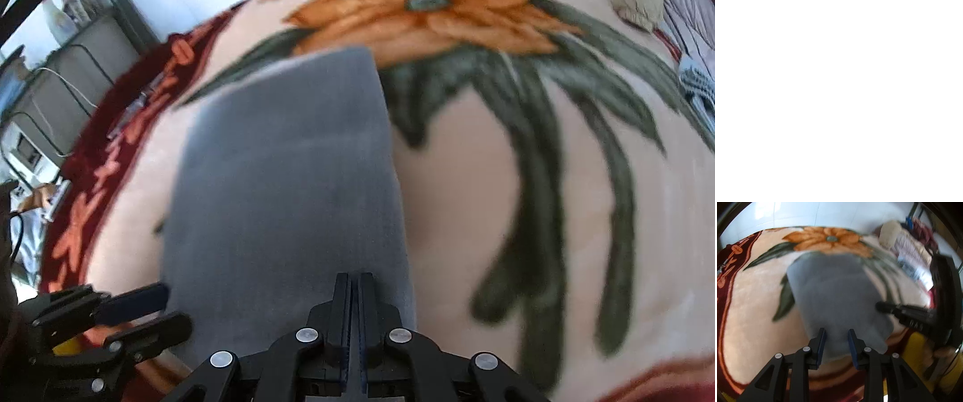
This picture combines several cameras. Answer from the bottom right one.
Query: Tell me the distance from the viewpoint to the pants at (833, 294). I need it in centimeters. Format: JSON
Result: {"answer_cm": 15.1}
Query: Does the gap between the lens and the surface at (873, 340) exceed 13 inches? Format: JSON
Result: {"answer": false}
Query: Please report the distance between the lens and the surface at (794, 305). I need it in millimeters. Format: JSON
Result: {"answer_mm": 164}
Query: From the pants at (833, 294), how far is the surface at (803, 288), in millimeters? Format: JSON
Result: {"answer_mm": 51}
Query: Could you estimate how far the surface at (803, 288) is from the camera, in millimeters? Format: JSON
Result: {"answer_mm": 145}
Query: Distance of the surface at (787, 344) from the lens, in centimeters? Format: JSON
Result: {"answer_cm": 12.8}
